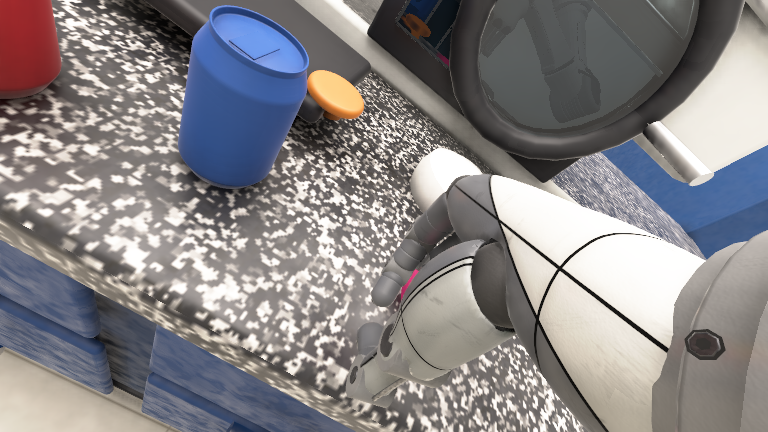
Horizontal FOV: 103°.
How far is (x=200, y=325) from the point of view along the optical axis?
0.167 meters

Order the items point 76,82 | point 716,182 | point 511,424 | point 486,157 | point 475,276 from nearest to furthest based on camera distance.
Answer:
point 475,276, point 76,82, point 511,424, point 486,157, point 716,182

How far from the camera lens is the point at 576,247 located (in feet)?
0.211

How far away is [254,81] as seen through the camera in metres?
0.150

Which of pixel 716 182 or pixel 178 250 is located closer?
pixel 178 250

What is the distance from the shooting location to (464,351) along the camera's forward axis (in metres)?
0.090

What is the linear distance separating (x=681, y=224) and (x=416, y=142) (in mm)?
1538

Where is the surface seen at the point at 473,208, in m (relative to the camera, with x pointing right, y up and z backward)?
(0.031, 0.003, -0.105)

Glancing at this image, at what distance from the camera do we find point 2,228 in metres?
0.154

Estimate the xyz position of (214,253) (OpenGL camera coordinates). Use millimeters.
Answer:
(-103, -23, -185)

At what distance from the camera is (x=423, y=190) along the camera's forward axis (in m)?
0.314

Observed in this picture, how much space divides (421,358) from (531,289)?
0.049 meters

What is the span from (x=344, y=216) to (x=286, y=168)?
62 mm

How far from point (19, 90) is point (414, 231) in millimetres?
228

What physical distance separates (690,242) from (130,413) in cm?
192.1

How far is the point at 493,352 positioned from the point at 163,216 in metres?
0.272

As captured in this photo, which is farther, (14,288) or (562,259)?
(14,288)

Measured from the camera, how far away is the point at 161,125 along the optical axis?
0.212 m

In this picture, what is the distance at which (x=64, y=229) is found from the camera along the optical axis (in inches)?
6.01

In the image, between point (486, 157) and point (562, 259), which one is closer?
point (562, 259)

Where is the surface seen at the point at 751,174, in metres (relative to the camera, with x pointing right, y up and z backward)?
(1.447, 0.163, -1.203)

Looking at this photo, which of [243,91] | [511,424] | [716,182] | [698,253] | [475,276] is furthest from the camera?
[716,182]

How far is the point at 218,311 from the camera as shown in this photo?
0.170 m
